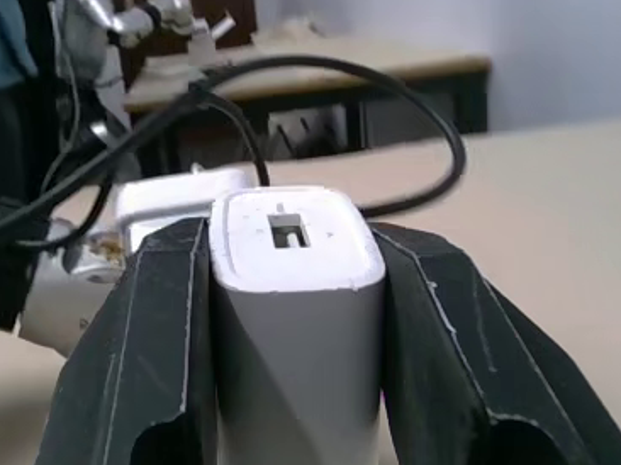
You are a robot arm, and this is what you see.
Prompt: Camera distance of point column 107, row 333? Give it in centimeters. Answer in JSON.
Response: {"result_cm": 6.6}

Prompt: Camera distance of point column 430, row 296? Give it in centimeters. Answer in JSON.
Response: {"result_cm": 7.4}

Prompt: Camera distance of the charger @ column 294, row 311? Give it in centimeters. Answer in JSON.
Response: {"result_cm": 8.0}

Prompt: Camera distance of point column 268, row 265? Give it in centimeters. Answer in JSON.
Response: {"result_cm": 8.4}

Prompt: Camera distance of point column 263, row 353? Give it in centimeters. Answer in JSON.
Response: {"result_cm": 8.2}

